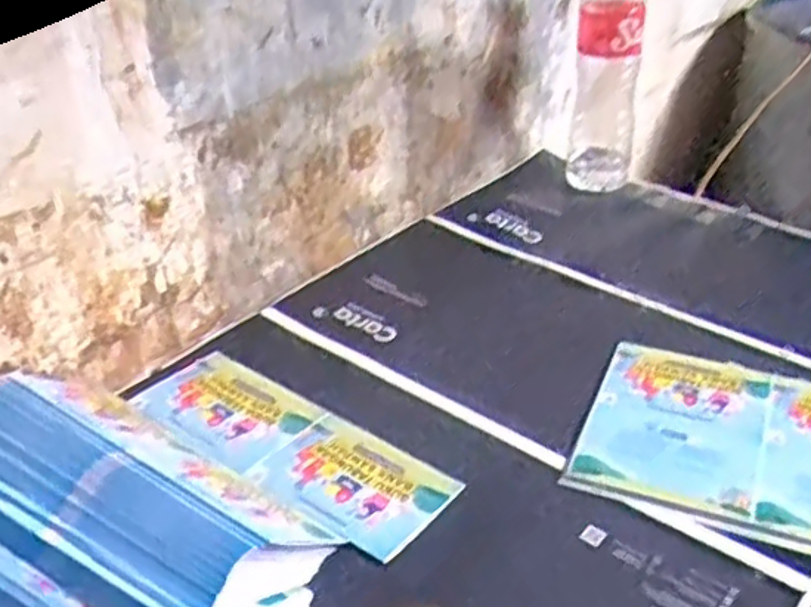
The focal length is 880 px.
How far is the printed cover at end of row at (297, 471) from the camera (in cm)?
77.2
